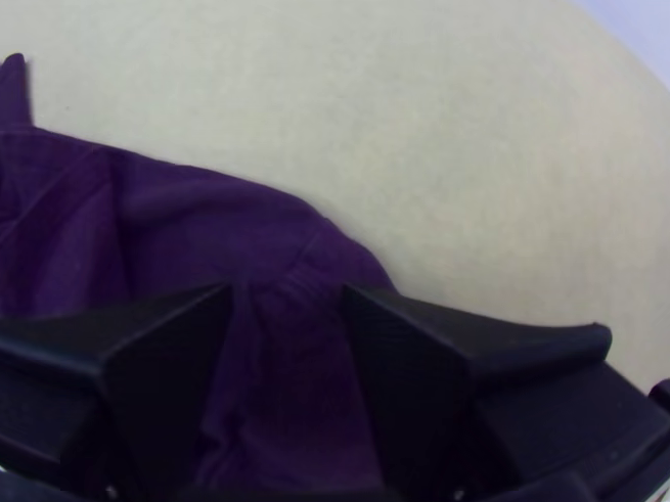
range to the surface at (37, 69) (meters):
0.145
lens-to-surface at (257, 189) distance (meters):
0.130
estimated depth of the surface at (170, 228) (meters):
0.129
